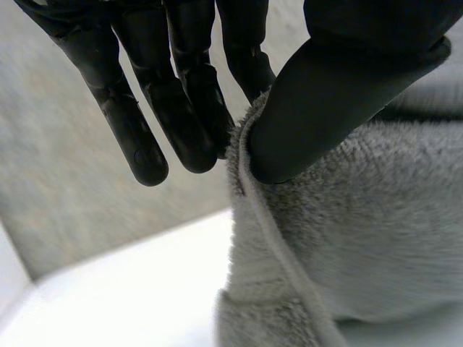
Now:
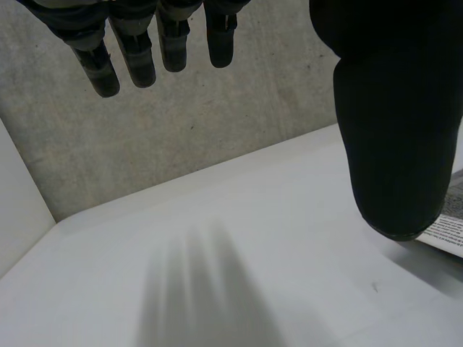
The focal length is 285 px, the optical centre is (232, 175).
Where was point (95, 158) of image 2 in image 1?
[75, 220]
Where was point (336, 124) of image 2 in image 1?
hidden
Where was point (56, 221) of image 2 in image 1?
[32, 279]
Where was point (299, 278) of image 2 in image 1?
out of view
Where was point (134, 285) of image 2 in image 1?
out of view
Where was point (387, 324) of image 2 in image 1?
out of view
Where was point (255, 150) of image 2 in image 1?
[226, 209]
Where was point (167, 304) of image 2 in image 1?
out of view
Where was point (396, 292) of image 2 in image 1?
out of view
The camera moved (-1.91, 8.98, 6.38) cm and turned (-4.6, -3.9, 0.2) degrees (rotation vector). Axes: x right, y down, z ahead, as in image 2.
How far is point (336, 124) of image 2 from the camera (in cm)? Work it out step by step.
Match in image 1: hidden, so can't triangulate
Depth by eye ≈ 70.8 cm
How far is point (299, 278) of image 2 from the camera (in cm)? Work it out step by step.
Match in image 1: out of view, so can't triangulate
Depth by eye ≈ 22.7 cm
